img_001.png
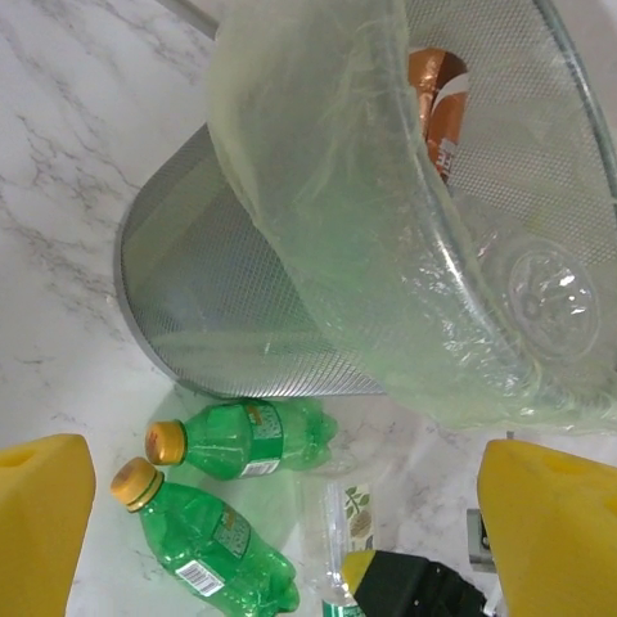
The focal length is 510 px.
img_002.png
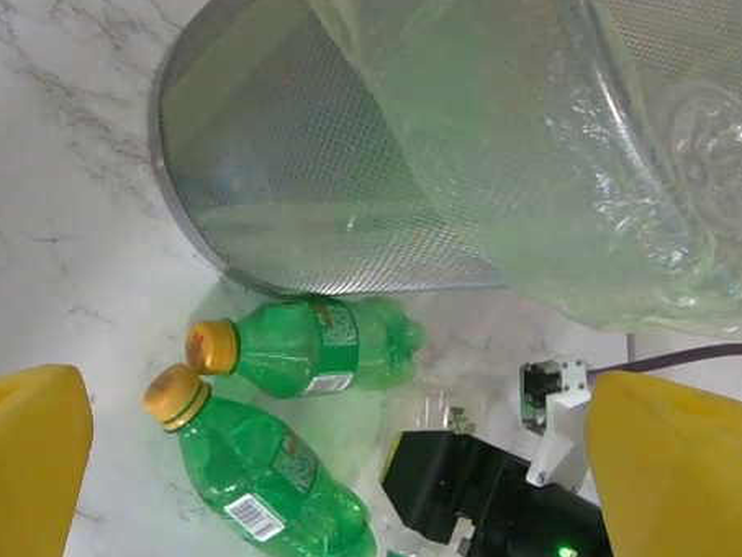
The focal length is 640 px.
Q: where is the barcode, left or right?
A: Left
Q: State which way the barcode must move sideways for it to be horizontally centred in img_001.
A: Right
